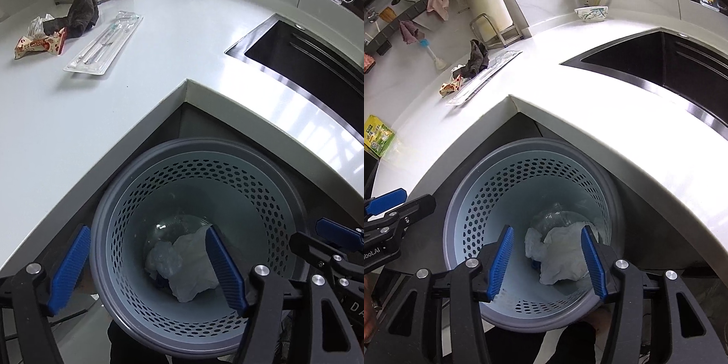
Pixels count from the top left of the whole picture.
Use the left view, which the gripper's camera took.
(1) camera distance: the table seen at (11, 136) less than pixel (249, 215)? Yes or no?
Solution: yes
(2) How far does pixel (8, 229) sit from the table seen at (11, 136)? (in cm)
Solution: 10.6 centimeters
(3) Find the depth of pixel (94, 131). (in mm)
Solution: 177 millimeters
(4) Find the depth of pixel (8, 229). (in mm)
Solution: 126 millimeters
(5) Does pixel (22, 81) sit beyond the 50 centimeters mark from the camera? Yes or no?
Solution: no
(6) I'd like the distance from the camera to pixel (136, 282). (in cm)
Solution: 30.6 centimeters
